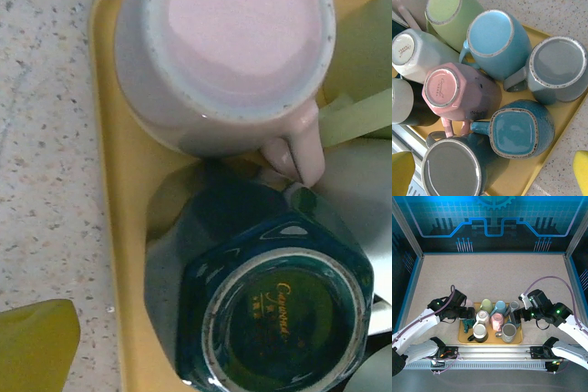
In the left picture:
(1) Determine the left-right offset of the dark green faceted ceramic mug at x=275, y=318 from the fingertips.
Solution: About 0.4 inches right.
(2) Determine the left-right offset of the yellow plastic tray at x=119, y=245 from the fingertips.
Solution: About 2.6 inches left.
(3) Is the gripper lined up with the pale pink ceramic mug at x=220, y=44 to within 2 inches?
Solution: nope
